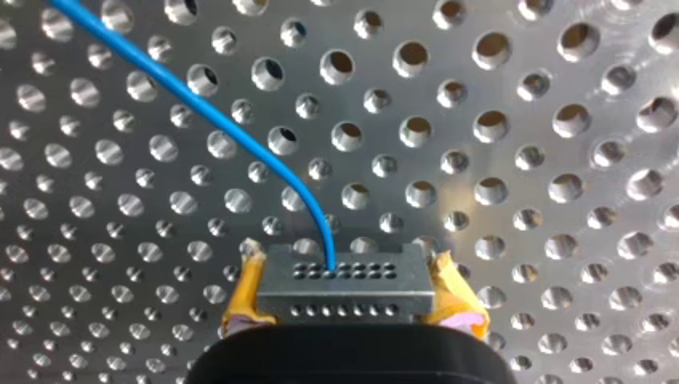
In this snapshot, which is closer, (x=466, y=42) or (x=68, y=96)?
(x=466, y=42)

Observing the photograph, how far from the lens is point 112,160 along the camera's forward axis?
162 mm

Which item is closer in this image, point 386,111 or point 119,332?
point 386,111

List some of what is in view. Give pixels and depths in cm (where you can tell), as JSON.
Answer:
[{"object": "grey connector", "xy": [345, 288], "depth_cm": 12.1}, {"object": "thin blue cable", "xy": [241, 140]}]

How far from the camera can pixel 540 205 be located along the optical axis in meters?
0.141

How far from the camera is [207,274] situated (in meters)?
0.179

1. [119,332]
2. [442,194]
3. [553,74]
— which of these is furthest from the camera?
[119,332]

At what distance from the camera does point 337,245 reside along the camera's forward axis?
162mm

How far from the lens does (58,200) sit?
6.86 inches

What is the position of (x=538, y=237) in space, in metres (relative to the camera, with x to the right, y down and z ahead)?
(0.060, 0.010, 0.146)

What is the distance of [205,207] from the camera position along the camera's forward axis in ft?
0.537

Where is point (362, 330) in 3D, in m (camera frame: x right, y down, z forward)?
(0.004, 0.024, 0.092)

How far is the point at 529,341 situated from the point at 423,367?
0.328 ft

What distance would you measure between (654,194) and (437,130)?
0.203ft

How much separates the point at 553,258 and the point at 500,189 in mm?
28

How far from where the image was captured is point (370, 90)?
13.3 centimetres

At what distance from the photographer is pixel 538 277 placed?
0.504ft

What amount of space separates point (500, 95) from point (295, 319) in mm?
79
